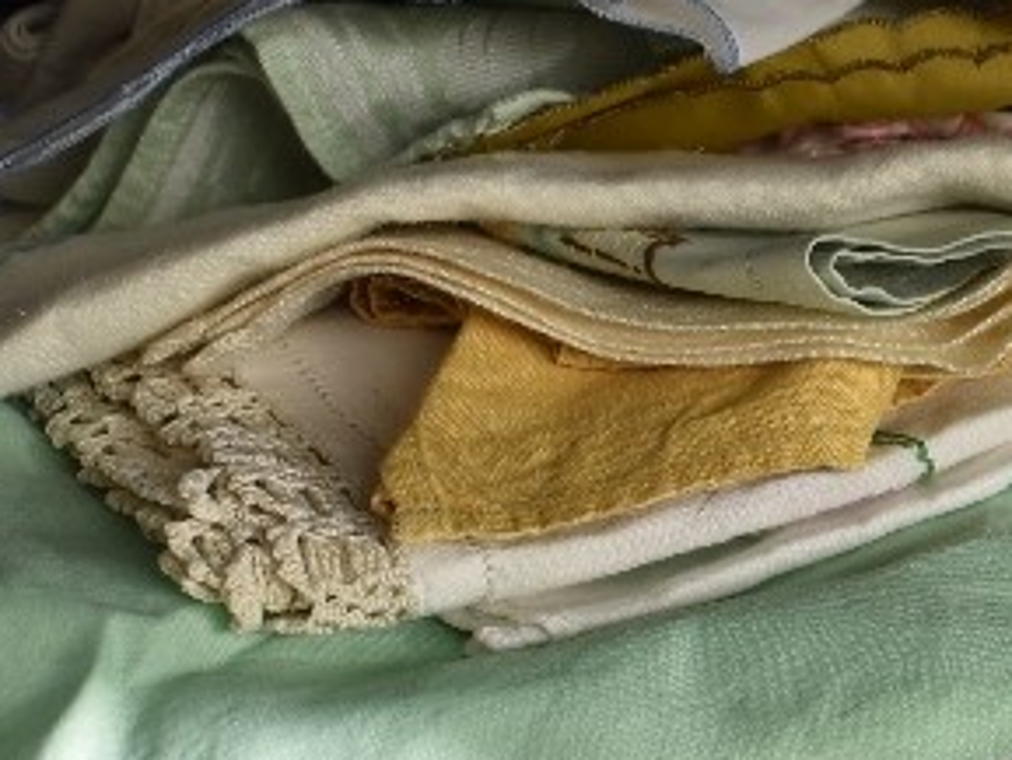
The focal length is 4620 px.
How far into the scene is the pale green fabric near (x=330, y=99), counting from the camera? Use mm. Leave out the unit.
1059
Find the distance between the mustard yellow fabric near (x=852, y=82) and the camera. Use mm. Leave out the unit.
1053
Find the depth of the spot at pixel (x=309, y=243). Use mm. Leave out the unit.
1016
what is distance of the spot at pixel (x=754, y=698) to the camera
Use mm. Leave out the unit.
977
